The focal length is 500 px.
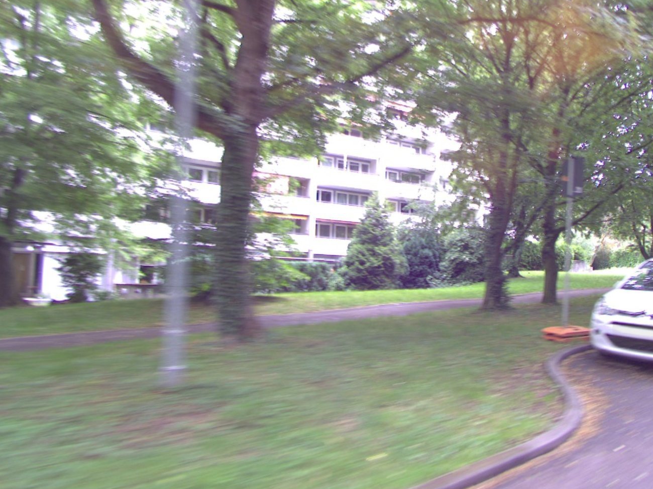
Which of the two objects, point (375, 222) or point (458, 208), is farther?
point (375, 222)

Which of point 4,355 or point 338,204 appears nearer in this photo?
point 4,355

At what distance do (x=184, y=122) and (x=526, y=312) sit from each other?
9409 millimetres

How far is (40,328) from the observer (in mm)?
11228

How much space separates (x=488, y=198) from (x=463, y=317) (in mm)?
3086

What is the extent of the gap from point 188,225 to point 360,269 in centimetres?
2194

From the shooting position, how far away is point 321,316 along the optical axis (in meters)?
13.1

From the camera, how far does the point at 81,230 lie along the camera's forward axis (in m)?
20.0

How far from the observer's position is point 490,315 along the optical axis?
1125 cm

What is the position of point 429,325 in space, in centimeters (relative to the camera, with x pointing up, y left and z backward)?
(-154, -203, -965)

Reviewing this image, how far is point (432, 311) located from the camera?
42.8 feet

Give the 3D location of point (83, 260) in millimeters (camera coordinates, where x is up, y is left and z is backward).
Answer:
(-633, 9958, -21570)

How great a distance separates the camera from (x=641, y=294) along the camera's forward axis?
21.3 feet

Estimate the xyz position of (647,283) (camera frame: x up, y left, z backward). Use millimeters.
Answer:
(-588, -5012, -7349)

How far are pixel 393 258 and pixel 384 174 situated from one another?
14.9 metres

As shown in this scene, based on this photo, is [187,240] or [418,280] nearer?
[187,240]

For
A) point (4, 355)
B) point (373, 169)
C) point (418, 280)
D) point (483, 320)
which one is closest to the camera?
point (4, 355)

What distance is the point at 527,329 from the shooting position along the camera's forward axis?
8585 mm

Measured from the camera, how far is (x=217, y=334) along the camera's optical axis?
7.83 m

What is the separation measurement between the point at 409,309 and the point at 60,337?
877 centimetres

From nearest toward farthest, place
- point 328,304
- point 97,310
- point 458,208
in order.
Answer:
point 97,310
point 328,304
point 458,208

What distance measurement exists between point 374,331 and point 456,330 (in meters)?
1.46

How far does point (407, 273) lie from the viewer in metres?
30.1
